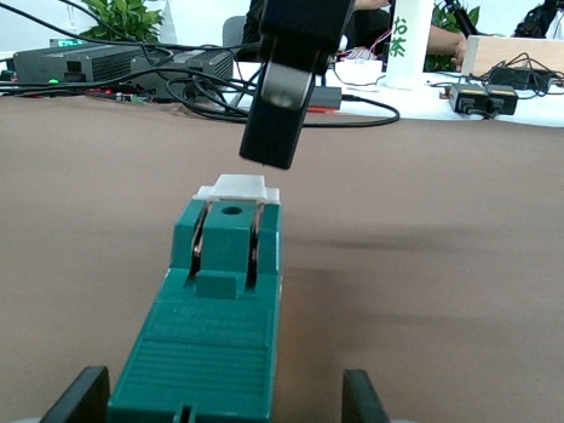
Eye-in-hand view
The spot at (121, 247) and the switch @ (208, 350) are 14.0 cm apart.
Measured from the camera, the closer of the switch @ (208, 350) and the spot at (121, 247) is the switch @ (208, 350).
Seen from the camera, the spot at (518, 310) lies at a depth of 22.5 cm.
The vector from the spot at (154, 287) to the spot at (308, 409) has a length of 10.1 cm.
